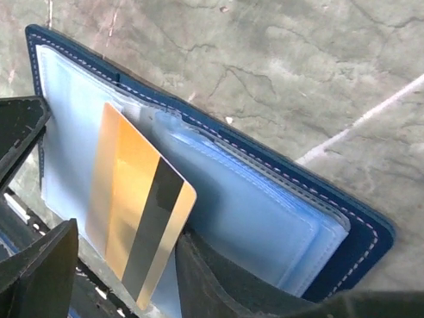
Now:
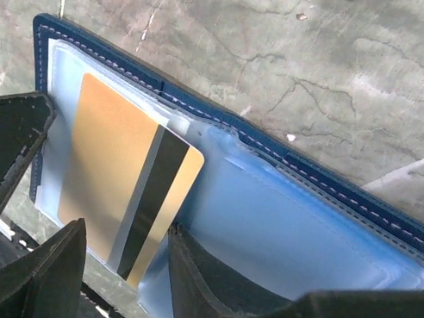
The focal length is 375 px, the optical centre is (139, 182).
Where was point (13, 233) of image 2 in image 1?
[28, 218]
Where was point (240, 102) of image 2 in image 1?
[186, 88]
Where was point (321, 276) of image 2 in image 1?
[263, 251]
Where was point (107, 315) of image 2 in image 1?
[105, 296]
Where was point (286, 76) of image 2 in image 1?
[218, 63]
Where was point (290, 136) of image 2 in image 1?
[229, 118]
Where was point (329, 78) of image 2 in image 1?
[251, 64]
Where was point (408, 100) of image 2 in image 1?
[315, 81]
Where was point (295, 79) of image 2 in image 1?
[225, 66]
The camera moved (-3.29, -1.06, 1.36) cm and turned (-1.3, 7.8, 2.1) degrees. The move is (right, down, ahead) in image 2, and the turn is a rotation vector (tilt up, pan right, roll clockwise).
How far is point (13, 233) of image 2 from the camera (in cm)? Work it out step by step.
Match in image 1: (28, 218)
Lens distortion: small
Corrected for the turn = (28, 218) rotated by (1.3, -7.8, -2.1) degrees = (-29, 216)
Shift in x = -29 − 13 = -42 px
Pixels from centre = -29 − 139 = -168 px
Depth = (focal length × move right − pixels from centre × move ahead) ÷ shift = (375 × (-3.29) − (-168) × 1.36) ÷ (-42) = (-1233.75 − (-228.48)) ÷ (-42) = -1005.27 ÷ (-42) = 23.9 cm
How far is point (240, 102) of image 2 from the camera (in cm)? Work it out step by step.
Match in image 1: (186, 88)
Lens distortion: small
Corrected for the turn = (186, 88) rotated by (1.3, -7.8, -2.1) degrees = (131, 79)
Shift in x = 131 − 240 = -109 px
Pixels from centre = 131 − 139 = -8 px
Depth = (focal length × move right − pixels from centre × move ahead) ÷ shift = (375 × (-3.29) − (-8) × 1.36) ÷ (-109) = (-1233.75 − (-10.88)) ÷ (-109) = -1222.87 ÷ (-109) = 11.2 cm
